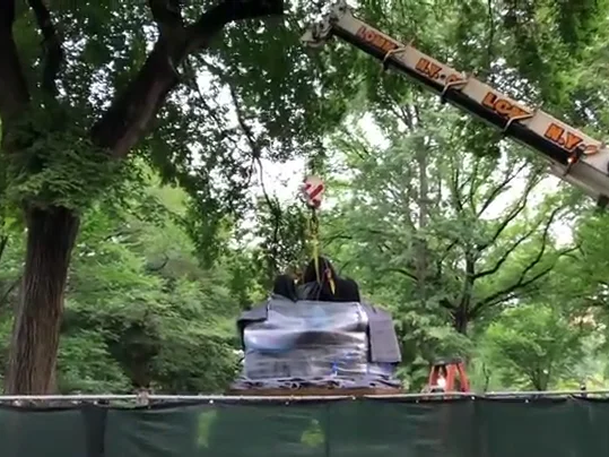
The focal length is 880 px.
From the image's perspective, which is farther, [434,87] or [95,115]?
[95,115]

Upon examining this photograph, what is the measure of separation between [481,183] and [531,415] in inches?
760

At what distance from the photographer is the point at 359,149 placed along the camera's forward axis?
1025 inches

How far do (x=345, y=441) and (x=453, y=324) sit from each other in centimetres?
1881

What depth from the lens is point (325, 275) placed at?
8396 millimetres

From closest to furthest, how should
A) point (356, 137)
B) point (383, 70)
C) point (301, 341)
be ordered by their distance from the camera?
point (301, 341), point (383, 70), point (356, 137)

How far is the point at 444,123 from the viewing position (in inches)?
896

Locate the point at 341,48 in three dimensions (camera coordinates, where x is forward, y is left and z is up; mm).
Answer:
(14823, -629, 3036)

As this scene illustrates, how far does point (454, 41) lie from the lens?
47.4 feet

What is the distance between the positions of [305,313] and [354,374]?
0.69 meters

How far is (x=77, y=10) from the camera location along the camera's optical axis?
12.4m

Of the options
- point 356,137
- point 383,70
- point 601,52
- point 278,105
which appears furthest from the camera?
point 356,137

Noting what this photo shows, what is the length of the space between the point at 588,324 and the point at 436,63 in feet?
55.4

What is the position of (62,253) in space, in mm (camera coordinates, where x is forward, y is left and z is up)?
(11199, 3044, -320)

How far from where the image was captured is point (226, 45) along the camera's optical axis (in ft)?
47.4

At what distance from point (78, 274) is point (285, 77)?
7.49 metres

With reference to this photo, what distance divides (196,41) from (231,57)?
240 cm

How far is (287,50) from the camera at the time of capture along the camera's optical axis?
14.2 metres

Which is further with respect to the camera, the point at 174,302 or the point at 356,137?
the point at 356,137

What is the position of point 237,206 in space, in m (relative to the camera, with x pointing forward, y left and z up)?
(16.05, 1.21, 0.40)

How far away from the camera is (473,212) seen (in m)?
24.7

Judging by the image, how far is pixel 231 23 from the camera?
13.6 m

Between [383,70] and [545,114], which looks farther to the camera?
[383,70]
